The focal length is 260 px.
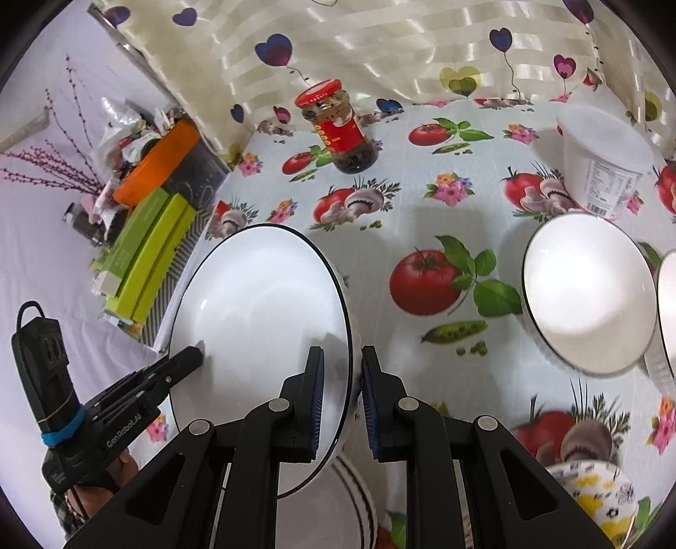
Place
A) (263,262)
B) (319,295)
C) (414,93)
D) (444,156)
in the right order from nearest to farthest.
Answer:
(319,295)
(263,262)
(444,156)
(414,93)

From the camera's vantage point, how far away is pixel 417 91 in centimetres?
34.1

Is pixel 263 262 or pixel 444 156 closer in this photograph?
pixel 263 262

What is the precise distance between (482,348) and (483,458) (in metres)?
0.148

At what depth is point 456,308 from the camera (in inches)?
7.98

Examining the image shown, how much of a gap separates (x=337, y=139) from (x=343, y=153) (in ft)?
0.079

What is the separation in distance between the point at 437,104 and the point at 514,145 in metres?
0.184

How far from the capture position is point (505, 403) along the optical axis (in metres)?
0.150

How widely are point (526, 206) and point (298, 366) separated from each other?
262 millimetres

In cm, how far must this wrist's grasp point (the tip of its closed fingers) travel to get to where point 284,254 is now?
7.5

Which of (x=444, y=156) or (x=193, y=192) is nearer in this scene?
(x=444, y=156)

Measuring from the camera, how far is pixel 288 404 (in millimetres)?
76

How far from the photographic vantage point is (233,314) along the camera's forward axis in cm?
18.0

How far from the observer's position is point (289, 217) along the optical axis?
14.54 inches

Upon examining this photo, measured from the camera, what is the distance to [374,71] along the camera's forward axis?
31.3 cm

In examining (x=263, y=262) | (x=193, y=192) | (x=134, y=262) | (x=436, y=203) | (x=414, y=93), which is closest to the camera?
(x=263, y=262)

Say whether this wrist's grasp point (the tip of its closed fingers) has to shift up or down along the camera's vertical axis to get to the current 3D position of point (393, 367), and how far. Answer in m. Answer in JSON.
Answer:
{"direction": "down", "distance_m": 0.030}

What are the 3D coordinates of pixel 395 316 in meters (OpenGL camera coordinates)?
(0.051, -0.026, -0.226)

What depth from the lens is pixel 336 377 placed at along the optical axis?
124mm

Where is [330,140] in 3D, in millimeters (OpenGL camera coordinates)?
(-9, 194, -307)

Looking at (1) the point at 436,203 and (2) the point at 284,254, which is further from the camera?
(1) the point at 436,203

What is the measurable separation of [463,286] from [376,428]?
176 mm

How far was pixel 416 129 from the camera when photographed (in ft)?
1.127

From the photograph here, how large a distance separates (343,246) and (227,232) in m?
0.247

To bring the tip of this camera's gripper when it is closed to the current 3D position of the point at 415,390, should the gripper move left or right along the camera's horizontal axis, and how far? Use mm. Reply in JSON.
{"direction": "right", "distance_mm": 61}

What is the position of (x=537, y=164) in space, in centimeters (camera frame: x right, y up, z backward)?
(24.4, 15.1, -22.0)

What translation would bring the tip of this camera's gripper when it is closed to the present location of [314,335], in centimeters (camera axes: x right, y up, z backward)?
(-1.4, 1.0, -1.3)
